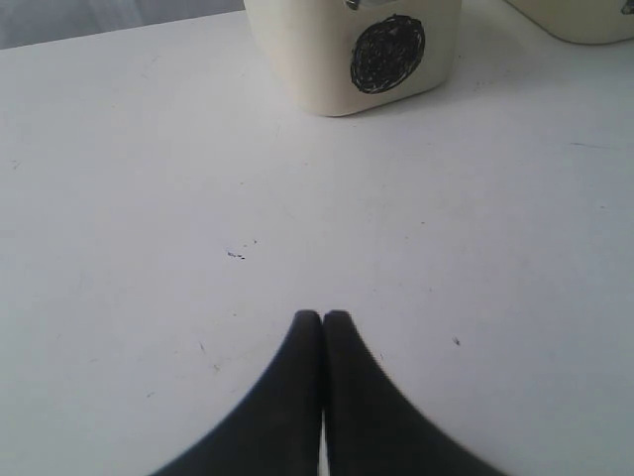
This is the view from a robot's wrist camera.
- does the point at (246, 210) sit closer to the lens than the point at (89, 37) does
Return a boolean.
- True
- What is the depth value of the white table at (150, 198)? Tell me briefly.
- Depth: 368 millimetres.
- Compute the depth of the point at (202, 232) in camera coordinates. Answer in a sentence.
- The camera is 333 millimetres from the point at (202, 232).
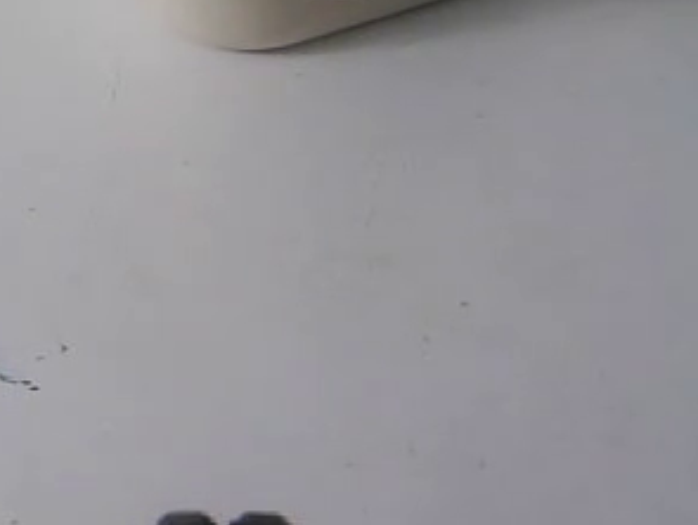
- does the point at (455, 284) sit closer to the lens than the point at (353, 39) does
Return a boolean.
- True
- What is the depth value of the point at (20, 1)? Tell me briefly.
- Depth: 463 millimetres.
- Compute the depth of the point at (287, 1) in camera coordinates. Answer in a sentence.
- The camera is 405 millimetres from the point at (287, 1).
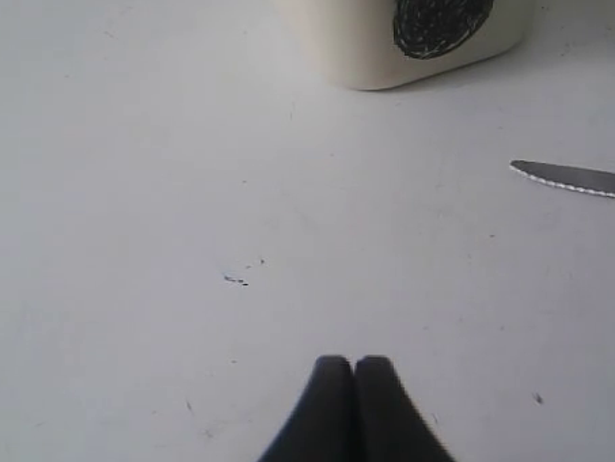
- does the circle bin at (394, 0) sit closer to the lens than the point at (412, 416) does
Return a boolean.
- False
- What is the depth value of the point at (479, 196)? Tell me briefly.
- Depth: 335 millimetres.
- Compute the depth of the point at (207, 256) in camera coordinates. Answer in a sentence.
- The camera is 330 millimetres from the point at (207, 256).
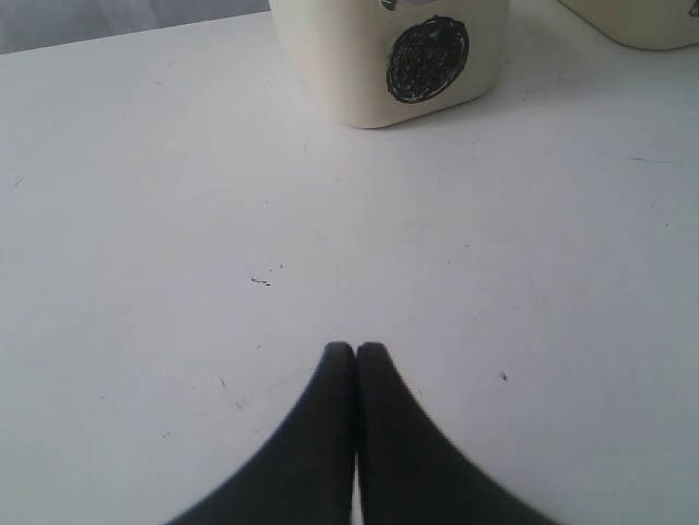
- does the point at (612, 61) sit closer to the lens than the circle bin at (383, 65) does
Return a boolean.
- False
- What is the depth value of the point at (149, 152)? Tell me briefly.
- Depth: 435 millimetres.
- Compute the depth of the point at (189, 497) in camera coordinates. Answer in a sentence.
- The camera is 222 millimetres from the point at (189, 497).
